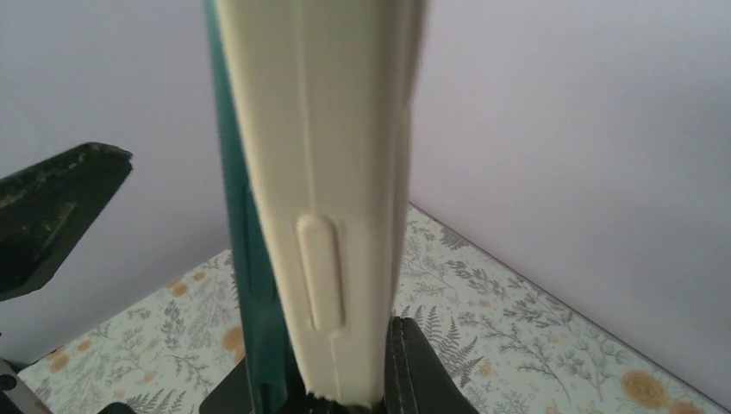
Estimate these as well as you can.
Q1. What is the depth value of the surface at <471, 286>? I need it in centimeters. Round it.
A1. 54 cm

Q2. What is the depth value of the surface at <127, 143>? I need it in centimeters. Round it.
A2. 59 cm

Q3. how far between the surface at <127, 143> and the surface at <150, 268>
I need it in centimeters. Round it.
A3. 25 cm

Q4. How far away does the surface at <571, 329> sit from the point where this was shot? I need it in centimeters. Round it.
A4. 46 cm

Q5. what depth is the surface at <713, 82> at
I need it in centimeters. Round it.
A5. 25 cm

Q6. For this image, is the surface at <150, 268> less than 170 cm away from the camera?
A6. yes

